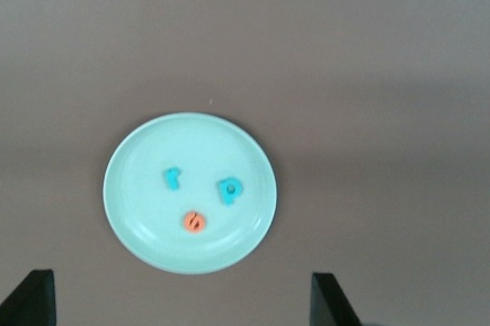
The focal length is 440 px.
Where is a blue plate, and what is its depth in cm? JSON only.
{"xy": [188, 187], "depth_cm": 51.7}
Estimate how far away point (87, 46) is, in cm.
47.9
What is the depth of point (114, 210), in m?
0.510
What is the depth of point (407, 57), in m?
0.473
